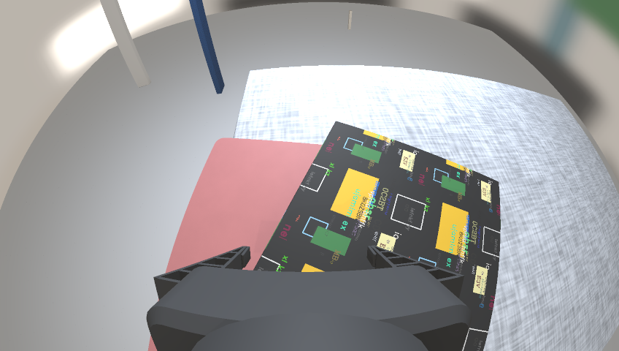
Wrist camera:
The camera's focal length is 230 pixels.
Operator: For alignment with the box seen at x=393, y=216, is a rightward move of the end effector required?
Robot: Yes.
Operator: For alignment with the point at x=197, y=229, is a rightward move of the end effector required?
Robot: No.
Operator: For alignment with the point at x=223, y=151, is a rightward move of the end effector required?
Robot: No.
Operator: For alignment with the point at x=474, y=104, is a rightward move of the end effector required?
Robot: Yes.
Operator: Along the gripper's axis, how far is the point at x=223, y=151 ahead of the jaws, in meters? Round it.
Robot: 0.11 meters.
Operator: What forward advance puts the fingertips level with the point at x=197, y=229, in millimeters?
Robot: 50 millimeters.
